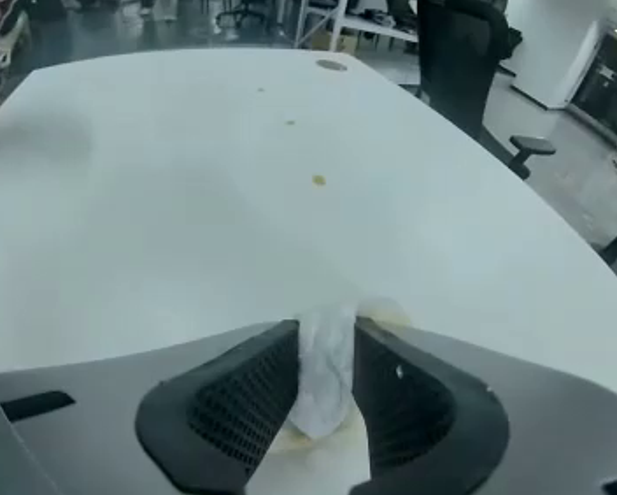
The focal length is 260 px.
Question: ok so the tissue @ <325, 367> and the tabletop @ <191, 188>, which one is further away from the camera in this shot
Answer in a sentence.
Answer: The tabletop, it's more distant.

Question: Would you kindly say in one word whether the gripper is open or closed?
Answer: Closed

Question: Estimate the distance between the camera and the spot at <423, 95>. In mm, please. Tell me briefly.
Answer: Close to 849 mm.

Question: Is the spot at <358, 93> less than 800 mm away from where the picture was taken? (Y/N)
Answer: Y

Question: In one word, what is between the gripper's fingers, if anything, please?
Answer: Tissue

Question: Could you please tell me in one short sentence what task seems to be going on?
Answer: The gripper seems to be wiping stains off a white table with a tissue.

